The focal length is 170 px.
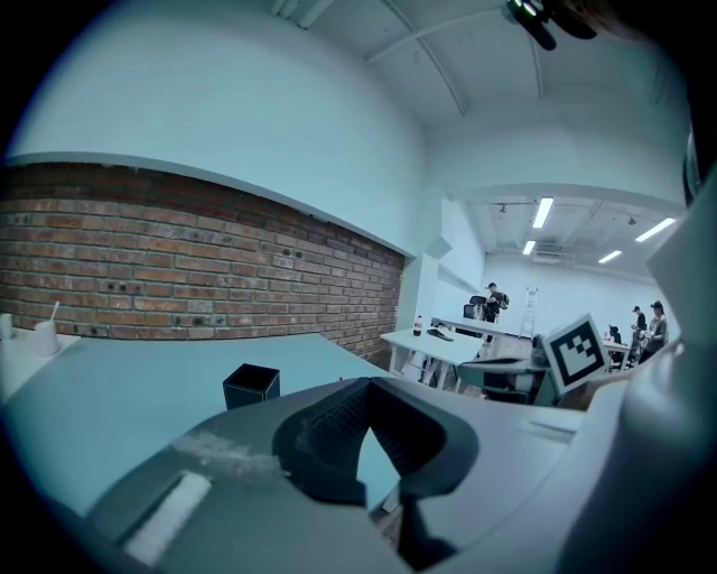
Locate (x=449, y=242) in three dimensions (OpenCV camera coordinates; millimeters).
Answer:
(834, -452, 1462)

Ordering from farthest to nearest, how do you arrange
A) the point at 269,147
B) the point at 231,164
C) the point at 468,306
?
the point at 468,306 > the point at 269,147 > the point at 231,164

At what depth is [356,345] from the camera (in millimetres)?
1204

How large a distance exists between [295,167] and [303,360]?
31.81 inches

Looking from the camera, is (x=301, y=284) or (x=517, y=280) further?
(x=517, y=280)

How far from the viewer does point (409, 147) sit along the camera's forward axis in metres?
1.214

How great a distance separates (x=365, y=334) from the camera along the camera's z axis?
4.141 ft

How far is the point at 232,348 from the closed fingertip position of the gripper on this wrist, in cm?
70.8

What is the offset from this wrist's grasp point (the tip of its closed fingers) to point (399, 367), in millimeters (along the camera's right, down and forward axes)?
(354, 677, 1403)

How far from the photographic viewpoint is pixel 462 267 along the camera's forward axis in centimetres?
265.5

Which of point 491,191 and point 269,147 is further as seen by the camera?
point 491,191

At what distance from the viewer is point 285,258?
776 millimetres

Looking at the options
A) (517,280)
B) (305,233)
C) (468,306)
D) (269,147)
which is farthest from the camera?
(517,280)

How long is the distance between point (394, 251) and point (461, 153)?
1.201 m

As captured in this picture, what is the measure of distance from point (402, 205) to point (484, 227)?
11.492ft

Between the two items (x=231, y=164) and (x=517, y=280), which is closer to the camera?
(x=231, y=164)

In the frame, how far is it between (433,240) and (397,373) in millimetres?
1079

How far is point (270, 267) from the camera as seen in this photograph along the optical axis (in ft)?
2.403

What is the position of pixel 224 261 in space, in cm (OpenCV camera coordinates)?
(-56.5, -11.9, 58.6)

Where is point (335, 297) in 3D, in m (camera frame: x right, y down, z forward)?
(-0.157, 0.044, 1.023)

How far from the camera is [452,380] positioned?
1.832m

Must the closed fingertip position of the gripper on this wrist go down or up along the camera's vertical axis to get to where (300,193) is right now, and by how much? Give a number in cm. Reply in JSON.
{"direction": "up", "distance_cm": 47.9}

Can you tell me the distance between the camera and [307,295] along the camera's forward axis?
0.888 m

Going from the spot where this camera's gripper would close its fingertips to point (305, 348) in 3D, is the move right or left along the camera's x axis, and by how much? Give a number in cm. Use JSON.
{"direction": "left", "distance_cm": 25.8}

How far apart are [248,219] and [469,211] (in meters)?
3.779

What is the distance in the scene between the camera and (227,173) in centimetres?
44.3

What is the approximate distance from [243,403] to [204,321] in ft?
1.778
